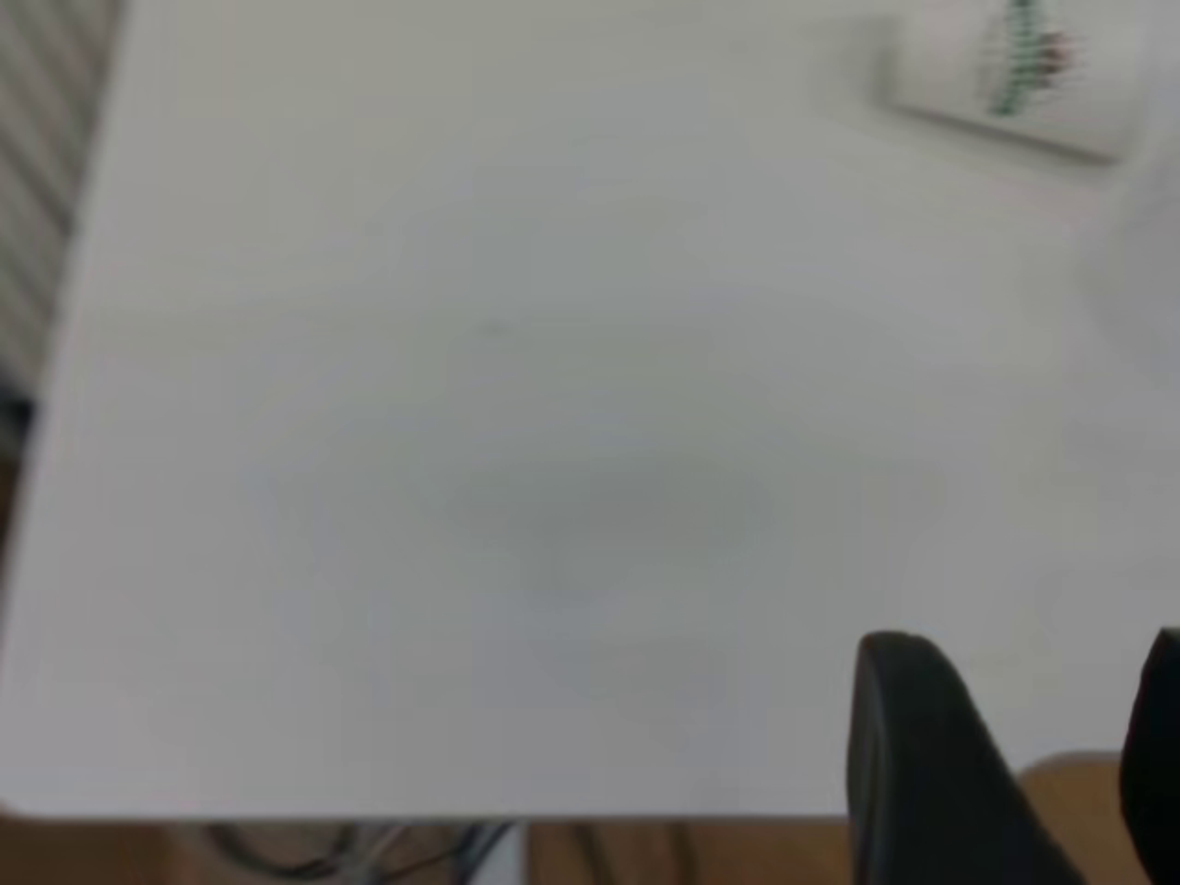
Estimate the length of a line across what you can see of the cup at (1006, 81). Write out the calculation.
Actual size ~ 13.0 cm
Edges: (889, 81), (1142, 81)
Size in the image = 1142 - 889 = 253 px
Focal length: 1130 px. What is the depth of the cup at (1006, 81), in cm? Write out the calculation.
Depth = focal length * actual size / size in the image = 1130 * 13.0 / 253 = 58.1 cm
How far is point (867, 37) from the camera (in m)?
0.639
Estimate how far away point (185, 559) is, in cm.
51.5
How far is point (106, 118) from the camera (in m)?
0.629
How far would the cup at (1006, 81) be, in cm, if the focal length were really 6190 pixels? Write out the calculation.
Depth = focal length * actual size / size in the image = 6190 * 13.0 / 253 = 318.1 cm
